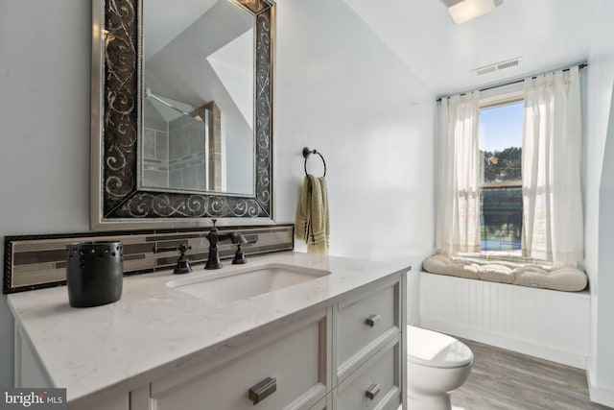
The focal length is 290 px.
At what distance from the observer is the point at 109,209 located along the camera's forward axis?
0.86 m

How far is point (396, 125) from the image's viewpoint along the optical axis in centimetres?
245

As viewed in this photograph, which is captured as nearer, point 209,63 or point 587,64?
point 209,63

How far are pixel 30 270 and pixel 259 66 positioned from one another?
1105mm

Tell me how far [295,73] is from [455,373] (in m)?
1.70

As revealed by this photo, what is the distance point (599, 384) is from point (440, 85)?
8.73 feet

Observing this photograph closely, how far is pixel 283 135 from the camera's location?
4.75 ft

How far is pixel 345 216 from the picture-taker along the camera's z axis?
72.4 inches

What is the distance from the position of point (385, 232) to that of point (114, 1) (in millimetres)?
1987

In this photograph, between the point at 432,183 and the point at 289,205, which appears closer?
the point at 289,205

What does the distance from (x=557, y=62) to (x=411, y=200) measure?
1.70 metres

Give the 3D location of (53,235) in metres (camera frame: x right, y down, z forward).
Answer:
(-0.66, 0.08, 0.76)

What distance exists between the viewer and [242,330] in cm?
52

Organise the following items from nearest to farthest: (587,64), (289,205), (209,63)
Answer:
1. (209,63)
2. (289,205)
3. (587,64)

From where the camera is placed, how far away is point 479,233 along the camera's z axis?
2.96 m

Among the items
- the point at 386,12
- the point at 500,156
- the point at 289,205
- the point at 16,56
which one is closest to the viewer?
the point at 16,56

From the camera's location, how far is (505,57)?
8.00 feet

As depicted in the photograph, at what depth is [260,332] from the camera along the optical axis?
542 millimetres

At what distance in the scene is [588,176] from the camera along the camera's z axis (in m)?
2.28

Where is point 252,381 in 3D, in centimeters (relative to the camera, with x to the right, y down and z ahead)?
(-10, 34, 56)

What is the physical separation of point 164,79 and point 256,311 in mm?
856

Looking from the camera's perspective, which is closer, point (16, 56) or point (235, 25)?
point (16, 56)

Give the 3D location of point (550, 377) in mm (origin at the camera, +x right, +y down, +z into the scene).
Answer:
(1768, 1256, 2121)
